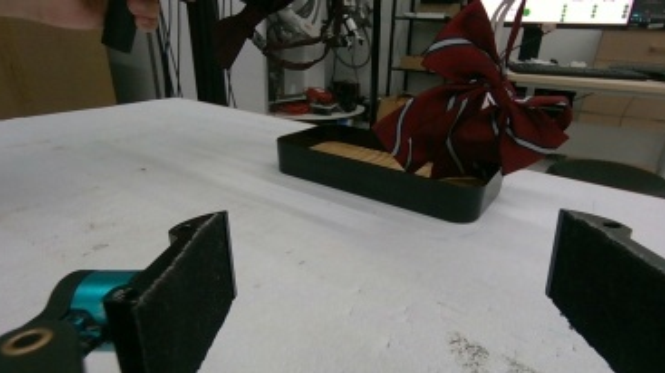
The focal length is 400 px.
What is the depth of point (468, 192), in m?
0.284
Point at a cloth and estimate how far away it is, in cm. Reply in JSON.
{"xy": [473, 129], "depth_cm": 30.0}
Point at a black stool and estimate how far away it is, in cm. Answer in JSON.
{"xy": [613, 174], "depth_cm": 108.3}
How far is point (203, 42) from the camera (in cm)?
135.3
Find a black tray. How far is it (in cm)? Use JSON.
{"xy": [441, 200], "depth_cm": 29.4}
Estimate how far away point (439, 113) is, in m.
0.292
